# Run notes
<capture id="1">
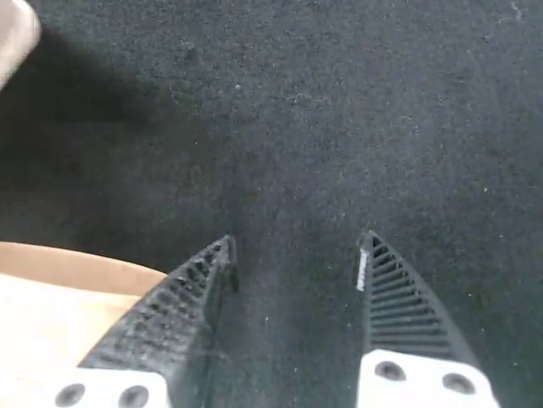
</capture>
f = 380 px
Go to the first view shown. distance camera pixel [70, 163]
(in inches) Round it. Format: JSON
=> {"value_in": 7}
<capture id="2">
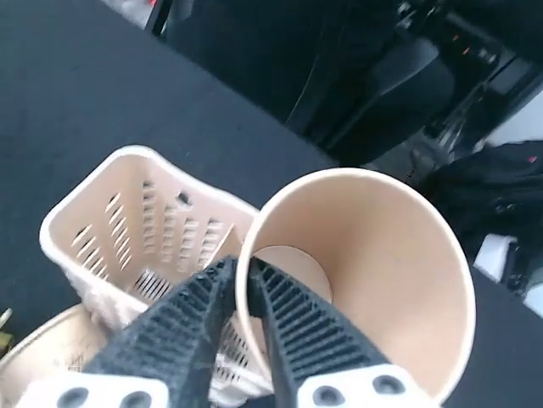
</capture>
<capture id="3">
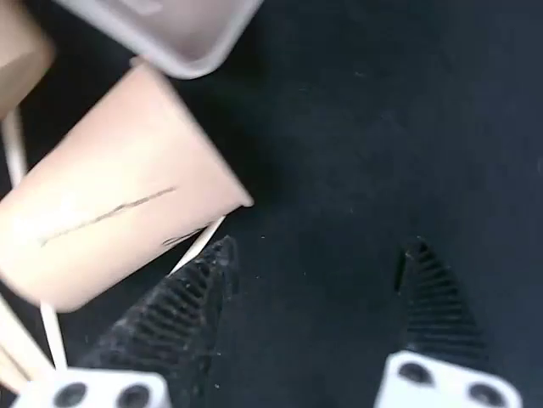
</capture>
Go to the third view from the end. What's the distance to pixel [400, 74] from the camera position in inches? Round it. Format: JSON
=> {"value_in": 8}
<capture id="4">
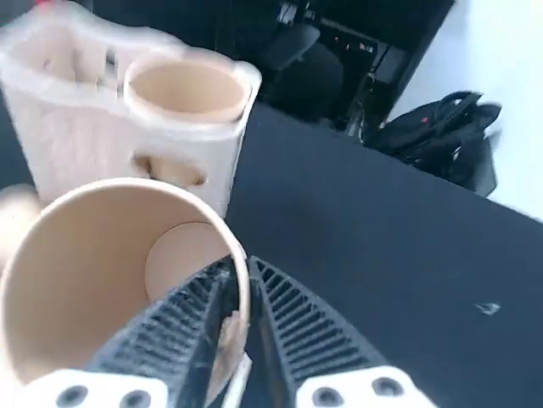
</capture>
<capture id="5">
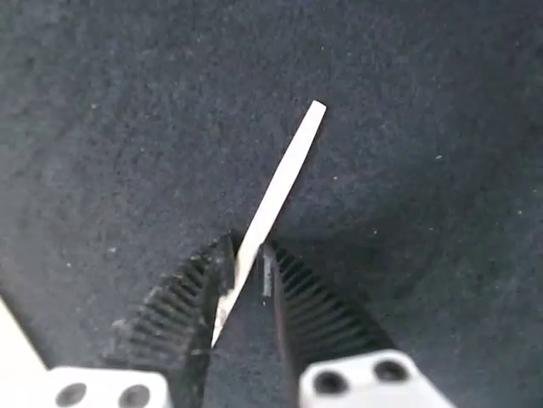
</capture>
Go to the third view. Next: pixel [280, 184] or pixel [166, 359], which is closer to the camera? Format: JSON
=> {"value": "pixel [166, 359]"}
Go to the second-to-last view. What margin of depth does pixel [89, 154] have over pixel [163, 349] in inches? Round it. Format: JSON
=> {"value_in": 6}
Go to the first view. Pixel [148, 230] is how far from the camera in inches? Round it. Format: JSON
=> {"value_in": 7}
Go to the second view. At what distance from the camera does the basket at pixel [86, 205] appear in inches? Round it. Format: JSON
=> {"value_in": 8}
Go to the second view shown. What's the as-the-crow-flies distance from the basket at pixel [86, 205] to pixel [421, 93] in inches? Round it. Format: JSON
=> {"value_in": 33}
